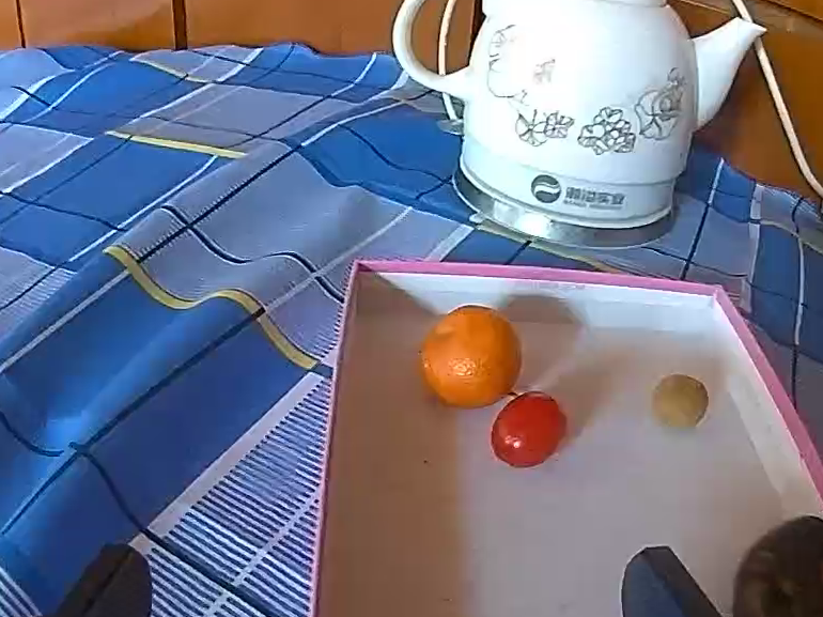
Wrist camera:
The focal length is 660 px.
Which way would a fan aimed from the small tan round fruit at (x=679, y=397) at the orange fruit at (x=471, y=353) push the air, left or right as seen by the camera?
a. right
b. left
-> b
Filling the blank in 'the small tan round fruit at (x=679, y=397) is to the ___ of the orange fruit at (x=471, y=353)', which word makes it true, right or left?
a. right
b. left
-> a
